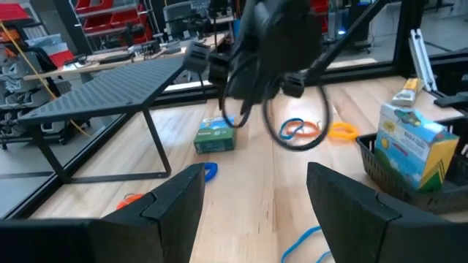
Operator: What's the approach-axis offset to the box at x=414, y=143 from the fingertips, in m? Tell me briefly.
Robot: The box at x=414, y=143: 0.117 m.
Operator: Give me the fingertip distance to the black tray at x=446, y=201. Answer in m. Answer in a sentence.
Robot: I'd put it at 0.252 m.
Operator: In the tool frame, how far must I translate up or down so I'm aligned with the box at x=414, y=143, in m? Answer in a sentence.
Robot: Move the gripper 0.032 m down.
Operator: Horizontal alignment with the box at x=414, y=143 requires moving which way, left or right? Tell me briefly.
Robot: Right for the box at x=414, y=143.
